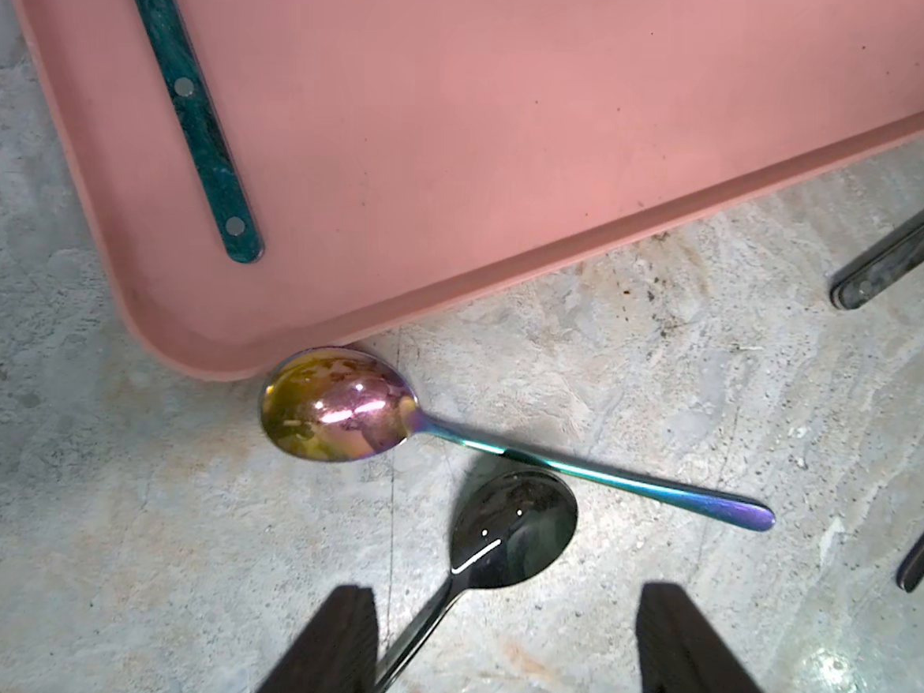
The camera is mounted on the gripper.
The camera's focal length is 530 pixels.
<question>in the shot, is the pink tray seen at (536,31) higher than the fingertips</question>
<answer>Yes.</answer>
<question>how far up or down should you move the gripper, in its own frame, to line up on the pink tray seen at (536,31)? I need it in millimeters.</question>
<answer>In gripper coordinates, the vertical correction needed to align with the pink tray seen at (536,31) is 84mm up.</answer>
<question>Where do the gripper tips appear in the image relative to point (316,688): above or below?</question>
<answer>The gripper tips appear above point (316,688) in the image.</answer>
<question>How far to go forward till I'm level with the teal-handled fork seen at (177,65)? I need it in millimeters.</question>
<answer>137mm more.</answer>
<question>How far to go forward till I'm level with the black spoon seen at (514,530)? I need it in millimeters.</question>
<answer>73mm more.</answer>
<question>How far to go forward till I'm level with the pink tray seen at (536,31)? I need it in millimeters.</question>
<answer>173mm more.</answer>
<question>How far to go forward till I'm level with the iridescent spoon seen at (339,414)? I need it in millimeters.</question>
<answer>79mm more.</answer>
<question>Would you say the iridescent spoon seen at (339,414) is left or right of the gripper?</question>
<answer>I'd say left.</answer>
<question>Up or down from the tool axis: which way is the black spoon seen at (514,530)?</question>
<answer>In gripper coordinates, pointing straight at the black spoon seen at (514,530) requires the gripper to move down.</answer>
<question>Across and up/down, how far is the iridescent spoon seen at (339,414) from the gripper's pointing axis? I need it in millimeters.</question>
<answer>The sideways and vertical offset from the gripper's axis to the iridescent spoon seen at (339,414) is 56mm left and 21mm down.</answer>
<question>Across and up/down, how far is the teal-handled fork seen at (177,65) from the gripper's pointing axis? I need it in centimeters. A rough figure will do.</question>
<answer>In the gripper's frame, pointing the fingers straight at the teal-handled fork seen at (177,65) calls for a shift of 11cm left and 8cm up.</answer>
